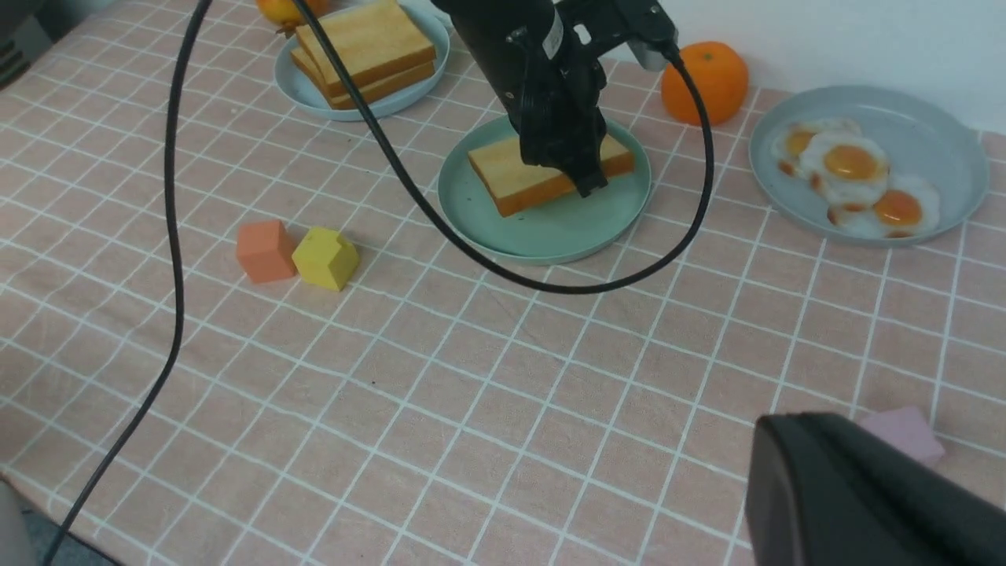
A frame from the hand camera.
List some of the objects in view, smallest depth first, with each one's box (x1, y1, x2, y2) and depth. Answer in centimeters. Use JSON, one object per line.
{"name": "pink block", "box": [858, 406, 945, 466], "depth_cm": 43.4}
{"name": "yellow block", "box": [292, 227, 359, 291], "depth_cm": 56.0}
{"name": "orange cube", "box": [236, 220, 297, 284], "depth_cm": 56.9}
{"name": "fried egg", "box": [828, 175, 941, 238], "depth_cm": 57.4}
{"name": "fried egg", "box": [799, 130, 890, 212], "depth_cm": 59.2}
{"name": "green plate", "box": [437, 116, 652, 266], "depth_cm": 60.3}
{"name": "gray plate", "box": [749, 86, 989, 248], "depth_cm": 62.9}
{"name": "fried egg", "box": [771, 118, 861, 179], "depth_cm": 63.1}
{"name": "orange fruit", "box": [660, 42, 749, 126], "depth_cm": 63.1}
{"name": "bread slice", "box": [291, 47, 435, 110], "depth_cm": 71.7}
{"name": "bread slice", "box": [296, 0, 435, 98], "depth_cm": 72.8}
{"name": "light blue plate", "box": [274, 6, 450, 122], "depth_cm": 75.6}

